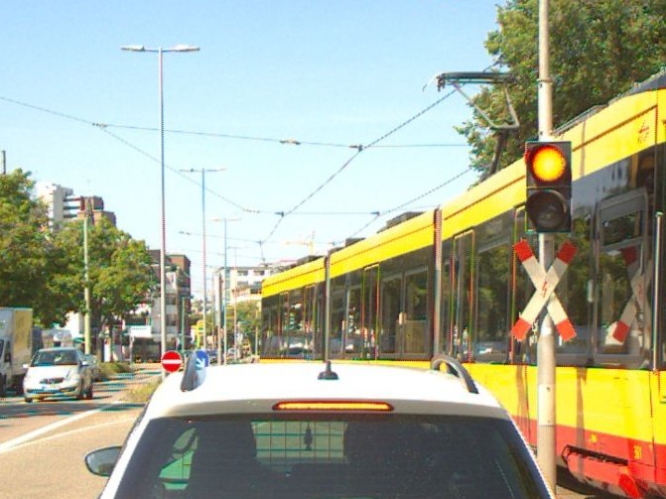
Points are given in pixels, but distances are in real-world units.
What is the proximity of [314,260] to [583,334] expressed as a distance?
21.9 meters

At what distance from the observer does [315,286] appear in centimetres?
3511

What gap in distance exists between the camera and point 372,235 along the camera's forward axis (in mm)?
28398

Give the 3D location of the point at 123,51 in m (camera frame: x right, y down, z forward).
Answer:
(-6.37, -5.75, 49.00)

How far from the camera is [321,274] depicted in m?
34.4

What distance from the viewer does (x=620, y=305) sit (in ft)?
42.3

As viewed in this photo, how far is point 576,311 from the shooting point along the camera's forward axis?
45.1ft

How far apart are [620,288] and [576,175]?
6.61 ft

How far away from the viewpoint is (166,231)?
48948mm

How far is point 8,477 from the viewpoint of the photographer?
18741 millimetres

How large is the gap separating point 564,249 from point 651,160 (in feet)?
5.44

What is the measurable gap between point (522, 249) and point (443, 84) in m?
12.7

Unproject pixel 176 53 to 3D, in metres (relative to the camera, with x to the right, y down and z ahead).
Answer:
(-4.78, -5.68, 49.02)

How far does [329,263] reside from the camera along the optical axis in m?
33.7

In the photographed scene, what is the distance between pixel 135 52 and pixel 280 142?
1513 cm

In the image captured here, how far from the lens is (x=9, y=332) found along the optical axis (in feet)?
192

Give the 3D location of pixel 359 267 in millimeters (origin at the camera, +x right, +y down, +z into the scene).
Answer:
(489, 311, 29511)
